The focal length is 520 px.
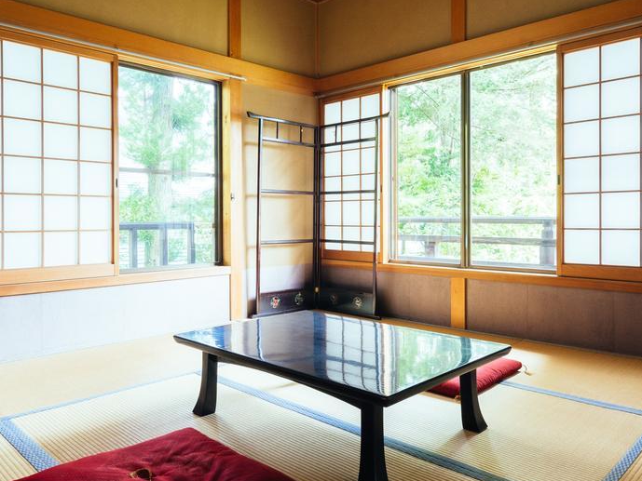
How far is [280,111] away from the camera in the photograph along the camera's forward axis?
528 cm

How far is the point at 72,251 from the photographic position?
153 inches

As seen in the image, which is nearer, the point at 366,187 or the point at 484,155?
the point at 366,187

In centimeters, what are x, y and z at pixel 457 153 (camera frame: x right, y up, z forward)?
(162, 104, 622)

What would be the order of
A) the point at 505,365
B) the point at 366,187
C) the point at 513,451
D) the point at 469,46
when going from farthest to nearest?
the point at 366,187 → the point at 469,46 → the point at 505,365 → the point at 513,451

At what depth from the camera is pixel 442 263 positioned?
191 inches

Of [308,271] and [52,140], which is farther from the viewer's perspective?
[308,271]

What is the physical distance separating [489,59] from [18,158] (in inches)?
145

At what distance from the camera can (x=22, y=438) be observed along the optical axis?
2.32 meters

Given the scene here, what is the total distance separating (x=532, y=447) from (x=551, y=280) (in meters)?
2.03

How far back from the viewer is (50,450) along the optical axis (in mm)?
2210

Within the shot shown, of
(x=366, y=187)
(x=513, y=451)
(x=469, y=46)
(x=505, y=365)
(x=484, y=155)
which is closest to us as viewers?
(x=513, y=451)

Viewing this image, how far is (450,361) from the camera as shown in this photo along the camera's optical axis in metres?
2.21

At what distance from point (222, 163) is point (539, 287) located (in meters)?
2.93

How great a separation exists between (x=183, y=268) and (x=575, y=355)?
124 inches

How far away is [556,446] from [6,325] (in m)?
3.38

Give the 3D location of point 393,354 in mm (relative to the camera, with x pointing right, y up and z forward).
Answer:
(320, -503, 2325)

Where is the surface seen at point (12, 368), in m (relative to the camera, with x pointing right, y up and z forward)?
(-1.98, -0.82, 3.34)

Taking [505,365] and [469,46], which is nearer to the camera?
[505,365]

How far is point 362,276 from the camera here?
5.29 metres

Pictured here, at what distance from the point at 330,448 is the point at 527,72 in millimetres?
5205

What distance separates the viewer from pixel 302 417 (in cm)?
259

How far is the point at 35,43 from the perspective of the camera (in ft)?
11.9
